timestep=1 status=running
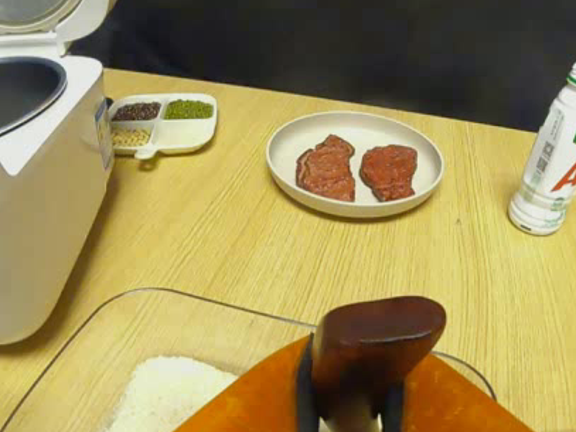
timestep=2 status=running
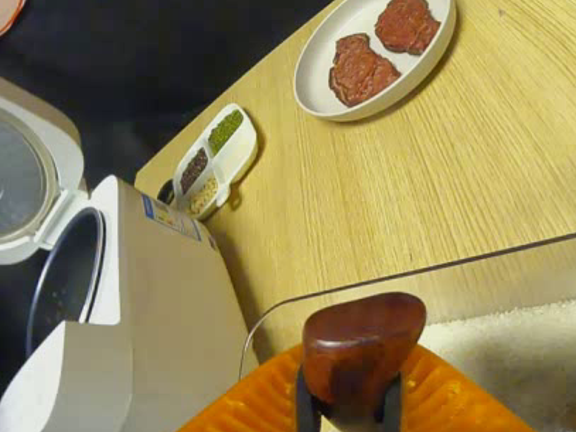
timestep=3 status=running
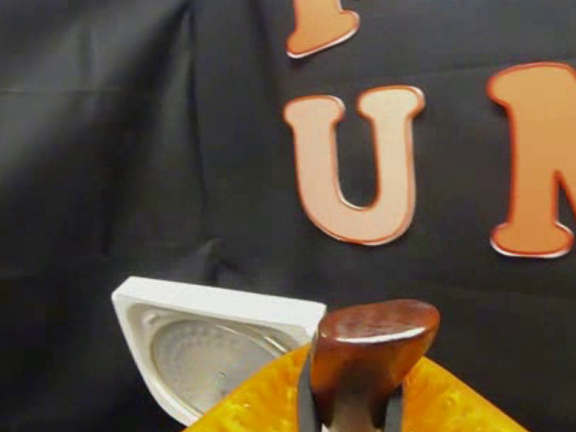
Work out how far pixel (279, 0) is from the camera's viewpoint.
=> 93.7 centimetres or so.
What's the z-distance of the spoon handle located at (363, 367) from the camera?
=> Somewhere near 10.6 centimetres.
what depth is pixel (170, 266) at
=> Approximately 119.1 centimetres.
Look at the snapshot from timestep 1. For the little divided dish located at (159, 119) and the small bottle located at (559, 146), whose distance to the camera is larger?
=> The little divided dish is the more distant one.
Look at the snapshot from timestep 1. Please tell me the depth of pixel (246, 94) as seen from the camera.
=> 70.0 centimetres.
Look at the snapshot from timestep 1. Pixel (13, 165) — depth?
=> 24.9 centimetres.
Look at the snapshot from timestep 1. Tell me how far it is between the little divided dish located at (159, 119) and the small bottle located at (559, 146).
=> Close to 50.3 centimetres.
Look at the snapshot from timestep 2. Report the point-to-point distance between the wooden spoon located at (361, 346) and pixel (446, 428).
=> It's about 3.3 centimetres.
